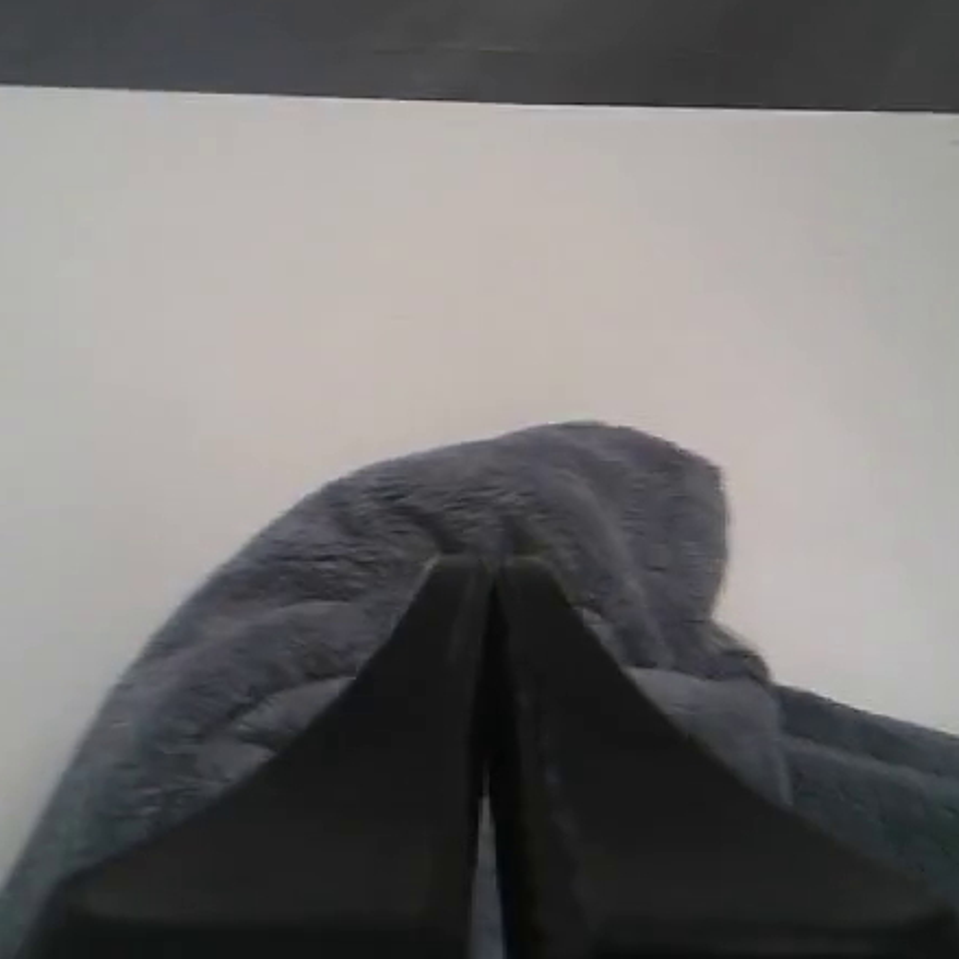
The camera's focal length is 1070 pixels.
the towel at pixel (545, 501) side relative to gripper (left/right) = right
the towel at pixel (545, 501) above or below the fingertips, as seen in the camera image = above
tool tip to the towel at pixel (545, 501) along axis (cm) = 15.4
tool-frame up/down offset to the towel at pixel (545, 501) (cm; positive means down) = 5.3
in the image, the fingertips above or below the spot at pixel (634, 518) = below
